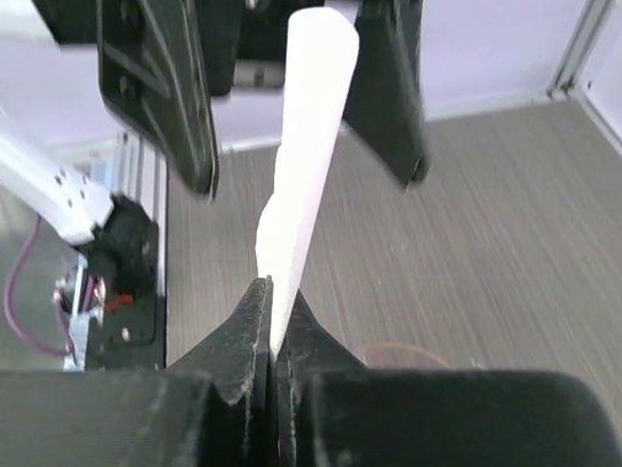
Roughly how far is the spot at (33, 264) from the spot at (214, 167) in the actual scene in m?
Approximately 0.649 meters.
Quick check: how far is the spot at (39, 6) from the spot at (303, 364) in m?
Approximately 0.311 meters.
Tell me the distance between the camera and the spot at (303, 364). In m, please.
Approximately 0.083 meters.
